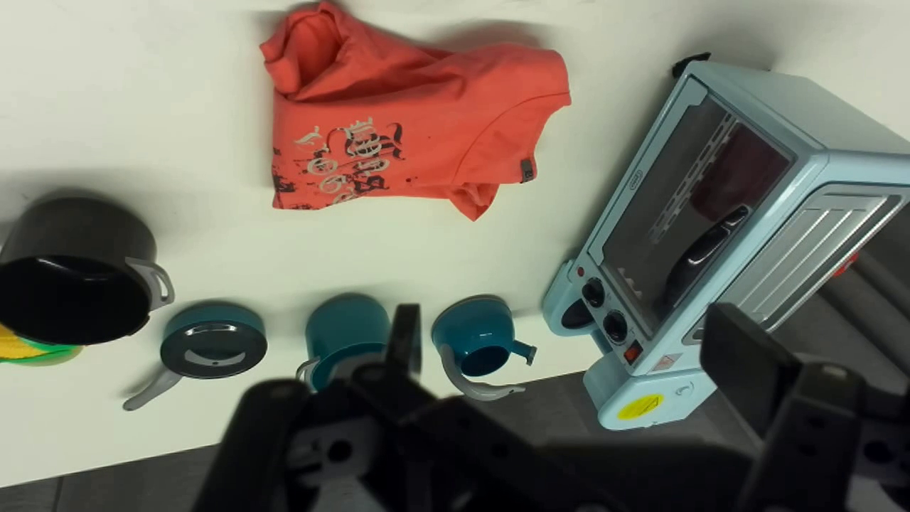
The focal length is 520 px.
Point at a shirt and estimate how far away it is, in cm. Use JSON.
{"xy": [427, 121], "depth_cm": 45.6}
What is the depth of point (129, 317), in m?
0.47
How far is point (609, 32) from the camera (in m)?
0.51
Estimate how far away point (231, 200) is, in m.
0.50
